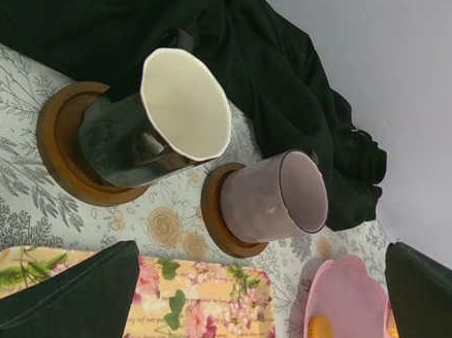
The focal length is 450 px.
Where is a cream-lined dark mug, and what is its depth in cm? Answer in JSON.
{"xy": [156, 132], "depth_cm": 28.2}
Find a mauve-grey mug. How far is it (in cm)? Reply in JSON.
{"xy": [271, 196], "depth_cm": 42.6}
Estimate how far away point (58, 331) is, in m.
0.09
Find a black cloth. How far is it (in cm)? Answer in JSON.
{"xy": [76, 3], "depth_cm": 36.5}
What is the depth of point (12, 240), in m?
0.31
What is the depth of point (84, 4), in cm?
37.0
